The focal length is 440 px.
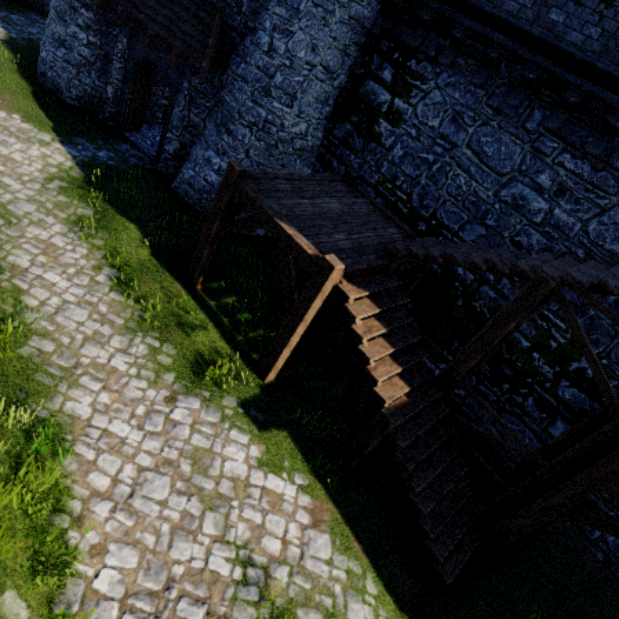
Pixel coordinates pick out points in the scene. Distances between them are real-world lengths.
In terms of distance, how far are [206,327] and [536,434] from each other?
27.6ft

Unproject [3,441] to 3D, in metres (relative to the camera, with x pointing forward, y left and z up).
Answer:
(5.43, 3.92, -1.69)

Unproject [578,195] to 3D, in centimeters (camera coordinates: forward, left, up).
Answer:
(971, -567, 243)

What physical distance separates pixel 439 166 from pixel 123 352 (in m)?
8.83

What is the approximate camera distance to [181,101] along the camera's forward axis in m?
13.4

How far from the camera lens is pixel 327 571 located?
6.91 metres

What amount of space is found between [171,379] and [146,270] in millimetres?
3229

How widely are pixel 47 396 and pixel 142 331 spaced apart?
246cm

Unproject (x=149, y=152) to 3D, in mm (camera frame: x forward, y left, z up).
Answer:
(15347, 5733, 5613)

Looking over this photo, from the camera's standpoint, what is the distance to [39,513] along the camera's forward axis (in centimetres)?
524

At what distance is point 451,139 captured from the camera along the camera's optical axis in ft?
36.7

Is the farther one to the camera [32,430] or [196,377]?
[196,377]

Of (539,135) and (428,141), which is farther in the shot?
(428,141)

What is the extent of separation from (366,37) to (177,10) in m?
5.33

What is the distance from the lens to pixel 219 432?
782cm

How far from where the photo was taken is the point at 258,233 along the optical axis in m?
13.5

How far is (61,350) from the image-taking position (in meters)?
7.68

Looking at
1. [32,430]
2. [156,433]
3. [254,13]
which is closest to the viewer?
[32,430]

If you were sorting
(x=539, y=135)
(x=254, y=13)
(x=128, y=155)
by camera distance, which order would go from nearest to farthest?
(x=539, y=135), (x=254, y=13), (x=128, y=155)

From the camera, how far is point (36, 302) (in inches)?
321

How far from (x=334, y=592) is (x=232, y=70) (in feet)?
39.8

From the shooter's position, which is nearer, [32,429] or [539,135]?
[32,429]

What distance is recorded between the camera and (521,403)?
11294 millimetres
